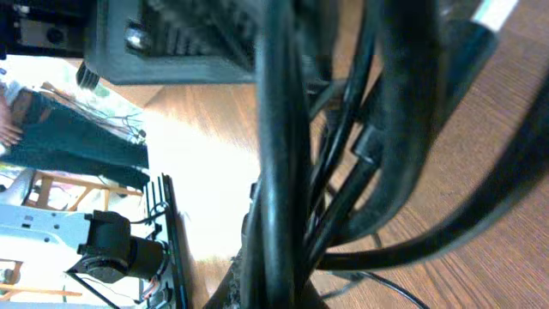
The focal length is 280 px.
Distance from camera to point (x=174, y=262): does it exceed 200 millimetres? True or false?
true
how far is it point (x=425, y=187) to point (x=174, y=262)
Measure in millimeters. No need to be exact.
roughly 404 millimetres
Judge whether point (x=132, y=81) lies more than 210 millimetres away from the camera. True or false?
false
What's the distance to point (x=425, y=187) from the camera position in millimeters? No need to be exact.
roughly 323 millimetres
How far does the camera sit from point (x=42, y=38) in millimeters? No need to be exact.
roughly 98 millimetres
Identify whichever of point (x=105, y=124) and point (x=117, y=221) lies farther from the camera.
point (x=105, y=124)
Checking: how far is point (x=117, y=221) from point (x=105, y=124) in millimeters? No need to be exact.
roughly 2348 millimetres
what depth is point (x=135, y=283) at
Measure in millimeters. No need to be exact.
roughly 450 millimetres
